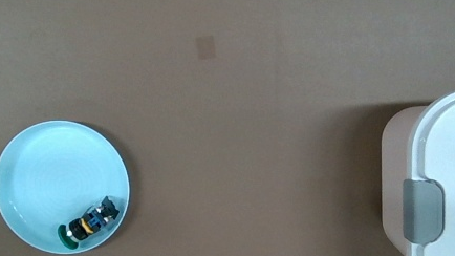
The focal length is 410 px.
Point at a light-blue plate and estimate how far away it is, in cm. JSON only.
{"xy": [58, 169], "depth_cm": 56.4}
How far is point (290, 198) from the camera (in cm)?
56.0
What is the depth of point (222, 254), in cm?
57.2
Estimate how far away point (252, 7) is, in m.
0.53
